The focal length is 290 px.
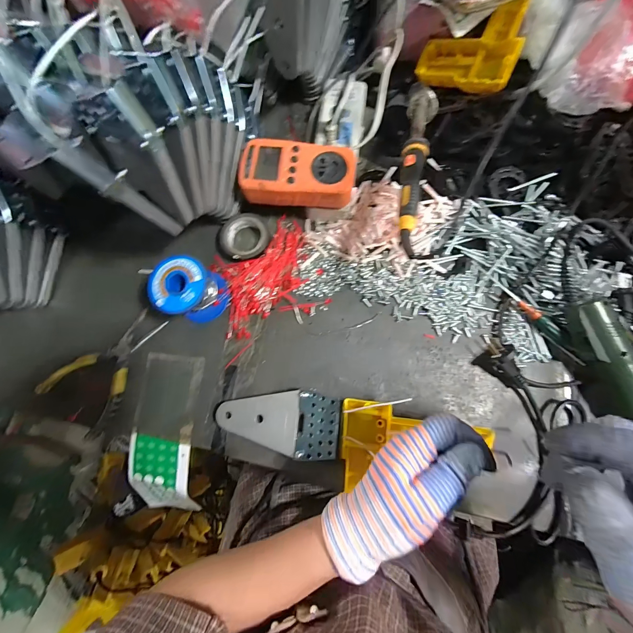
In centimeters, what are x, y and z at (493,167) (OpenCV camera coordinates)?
(22.6, -19.0, 37.5)

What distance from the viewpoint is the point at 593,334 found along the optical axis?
308 millimetres

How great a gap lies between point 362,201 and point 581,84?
25.8cm

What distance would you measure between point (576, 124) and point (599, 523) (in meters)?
0.416

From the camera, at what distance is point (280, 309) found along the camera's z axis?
35.7cm

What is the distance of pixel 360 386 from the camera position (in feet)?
1.117

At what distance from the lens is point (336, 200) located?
337mm

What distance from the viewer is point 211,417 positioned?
1.103 ft

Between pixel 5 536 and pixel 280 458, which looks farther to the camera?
pixel 5 536

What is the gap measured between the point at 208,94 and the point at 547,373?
46.2 centimetres

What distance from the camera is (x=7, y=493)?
1031 mm

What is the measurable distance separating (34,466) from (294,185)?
1.520m

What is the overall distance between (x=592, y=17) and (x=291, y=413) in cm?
49.0

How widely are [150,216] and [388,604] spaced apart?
0.383 m

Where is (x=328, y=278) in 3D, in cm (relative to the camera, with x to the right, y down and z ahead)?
(1.6, -4.7, 36.7)

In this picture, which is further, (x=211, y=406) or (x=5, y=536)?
(x=5, y=536)

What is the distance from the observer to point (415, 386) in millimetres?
339

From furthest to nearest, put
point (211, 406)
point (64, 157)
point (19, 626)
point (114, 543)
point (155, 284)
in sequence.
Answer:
point (19, 626)
point (114, 543)
point (211, 406)
point (155, 284)
point (64, 157)

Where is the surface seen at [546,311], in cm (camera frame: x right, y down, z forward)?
(27.6, -0.5, 35.3)

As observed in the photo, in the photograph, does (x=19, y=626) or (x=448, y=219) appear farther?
(x=19, y=626)

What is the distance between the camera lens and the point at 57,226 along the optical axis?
377mm

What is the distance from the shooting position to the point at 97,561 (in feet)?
2.375

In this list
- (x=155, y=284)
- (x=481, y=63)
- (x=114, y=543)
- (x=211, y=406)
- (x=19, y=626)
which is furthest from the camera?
(x=19, y=626)
